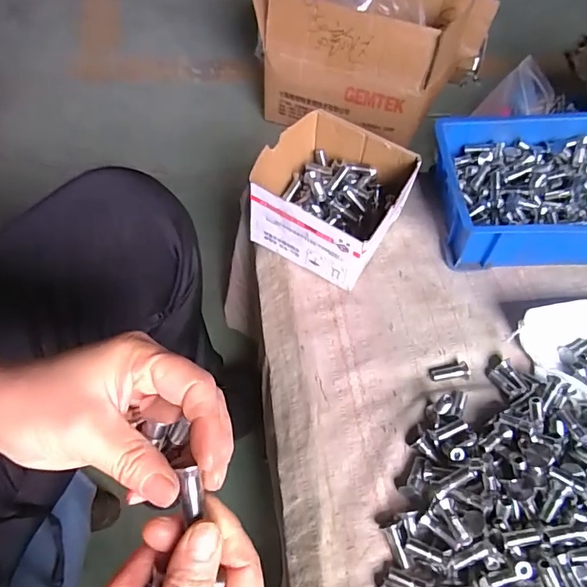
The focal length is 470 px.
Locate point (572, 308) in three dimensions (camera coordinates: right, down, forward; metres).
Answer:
(0.297, 0.016, 0.473)

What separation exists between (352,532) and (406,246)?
31.6cm

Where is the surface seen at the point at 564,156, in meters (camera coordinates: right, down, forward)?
(0.326, -0.163, 0.548)

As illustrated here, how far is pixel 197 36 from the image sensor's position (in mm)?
1472

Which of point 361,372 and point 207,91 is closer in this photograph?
point 361,372

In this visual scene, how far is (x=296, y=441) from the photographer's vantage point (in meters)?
0.407

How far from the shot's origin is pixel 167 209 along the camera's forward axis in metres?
0.411

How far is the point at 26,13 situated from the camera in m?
1.408

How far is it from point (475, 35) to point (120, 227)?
3.516 feet

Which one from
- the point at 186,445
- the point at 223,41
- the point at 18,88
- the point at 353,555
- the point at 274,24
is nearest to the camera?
the point at 186,445

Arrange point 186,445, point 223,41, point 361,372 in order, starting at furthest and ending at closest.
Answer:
point 223,41, point 361,372, point 186,445

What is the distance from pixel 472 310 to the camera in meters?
0.492

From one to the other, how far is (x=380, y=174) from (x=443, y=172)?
0.078 m

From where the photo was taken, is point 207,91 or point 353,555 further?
point 207,91

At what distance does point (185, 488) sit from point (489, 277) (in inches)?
16.64

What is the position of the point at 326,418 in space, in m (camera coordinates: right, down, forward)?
(0.030, 0.114, 0.414)

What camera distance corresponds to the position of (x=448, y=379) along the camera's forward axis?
1.467ft

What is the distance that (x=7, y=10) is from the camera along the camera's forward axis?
146.2cm

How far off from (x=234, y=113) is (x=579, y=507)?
1.081m

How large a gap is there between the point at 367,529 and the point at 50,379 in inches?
10.68

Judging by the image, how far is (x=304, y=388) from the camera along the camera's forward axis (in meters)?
0.429

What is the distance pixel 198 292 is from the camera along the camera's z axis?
1.527 feet

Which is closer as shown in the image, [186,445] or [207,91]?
[186,445]
